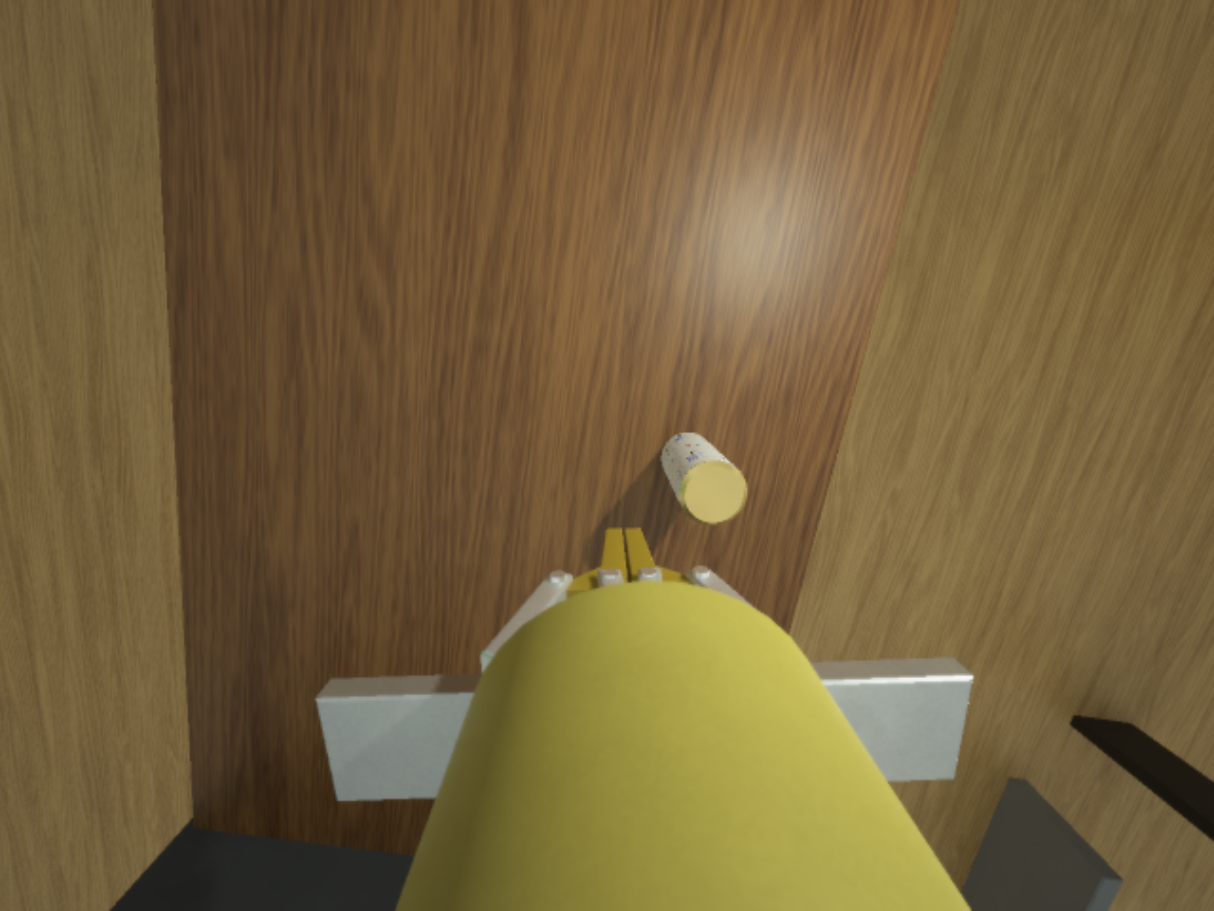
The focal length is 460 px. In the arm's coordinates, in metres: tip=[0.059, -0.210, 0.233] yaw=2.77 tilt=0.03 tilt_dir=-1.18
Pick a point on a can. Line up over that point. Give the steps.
Can: pixel (702, 479)
Spot straight below the gripper: (614, 420)
Offset right in the picture ≈ 0.065 m
Offset up in the picture ≈ -0.027 m
Picture right, in the arm's axes = (cos(yaw), sin(yaw)) = (cos(2.77), sin(2.77)) = (-0.932, 0.363)
Picture up, in the arm's axes = (-sin(yaw), cos(yaw)) = (-0.363, -0.932)
Move = offset right × picture right + offset up × picture up = 0.065 × (-0.932, 0.363) + (-0.027) × (-0.363, -0.932) = (-0.051, 0.049) m
Target = tip + move = (0.059, -0.210) + (-0.051, 0.049) = (0.008, -0.161) m
Distance to move = √((-0.051)² + 0.049²) = 0.071 m
Lined up to begin with (within 0.02 m)? 0.071 ≥ 0.02, so no
